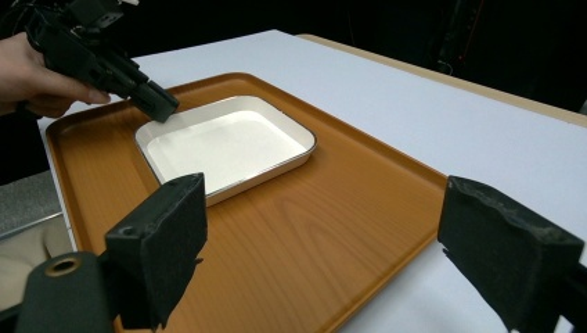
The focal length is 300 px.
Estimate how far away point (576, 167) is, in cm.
29.6
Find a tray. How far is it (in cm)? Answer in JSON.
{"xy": [374, 188], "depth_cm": 26.9}
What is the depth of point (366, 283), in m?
0.196
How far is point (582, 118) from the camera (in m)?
0.398
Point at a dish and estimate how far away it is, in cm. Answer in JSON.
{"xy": [229, 139], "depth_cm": 33.3}
